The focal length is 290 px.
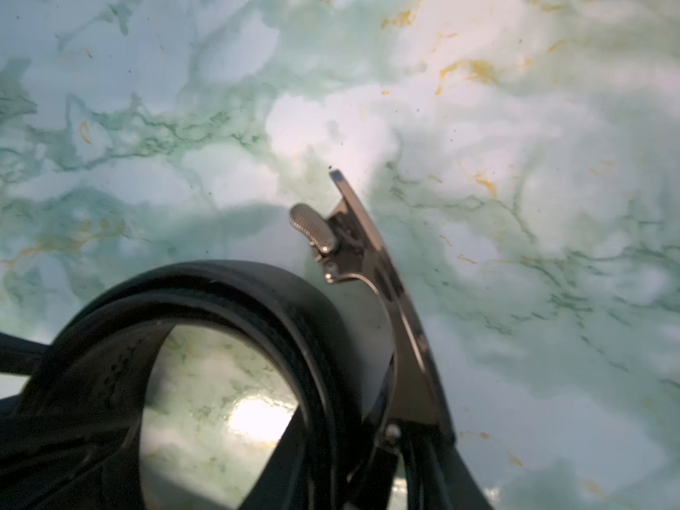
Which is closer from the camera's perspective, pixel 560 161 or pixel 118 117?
pixel 560 161

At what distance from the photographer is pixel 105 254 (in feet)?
0.469

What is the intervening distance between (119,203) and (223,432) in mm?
110

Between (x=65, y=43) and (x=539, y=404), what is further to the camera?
(x=65, y=43)

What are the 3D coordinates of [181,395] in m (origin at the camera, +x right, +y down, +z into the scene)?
(-0.067, 0.056, 0.128)

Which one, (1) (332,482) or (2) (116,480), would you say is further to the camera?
(2) (116,480)

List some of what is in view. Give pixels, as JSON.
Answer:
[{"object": "buckle", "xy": [414, 387]}]

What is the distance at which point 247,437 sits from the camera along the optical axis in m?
0.120

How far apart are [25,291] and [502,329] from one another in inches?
8.66

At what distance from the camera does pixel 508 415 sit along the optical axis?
99 millimetres

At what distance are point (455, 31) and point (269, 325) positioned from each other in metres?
0.127

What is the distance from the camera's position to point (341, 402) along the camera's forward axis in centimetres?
8.5

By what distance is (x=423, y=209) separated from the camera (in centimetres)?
11.0

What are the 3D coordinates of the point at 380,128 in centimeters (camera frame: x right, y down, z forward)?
(1.7, -4.9, 11.6)

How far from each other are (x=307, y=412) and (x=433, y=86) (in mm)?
117

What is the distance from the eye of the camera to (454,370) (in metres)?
0.104

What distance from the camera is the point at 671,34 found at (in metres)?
0.093

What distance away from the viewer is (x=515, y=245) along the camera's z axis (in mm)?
101
